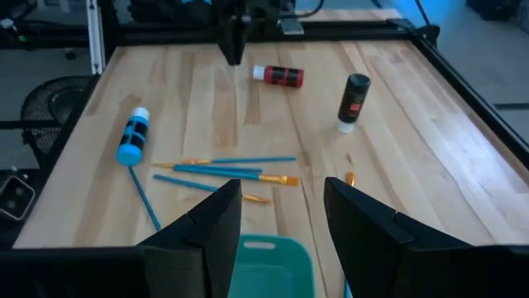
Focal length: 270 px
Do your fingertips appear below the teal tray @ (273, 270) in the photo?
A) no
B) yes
A) no
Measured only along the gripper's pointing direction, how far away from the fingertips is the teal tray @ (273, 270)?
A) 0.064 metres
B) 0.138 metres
B) 0.138 metres
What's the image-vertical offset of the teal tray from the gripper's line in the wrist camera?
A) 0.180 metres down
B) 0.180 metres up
A) 0.180 metres down
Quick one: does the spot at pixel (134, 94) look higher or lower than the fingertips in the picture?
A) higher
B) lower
A) higher
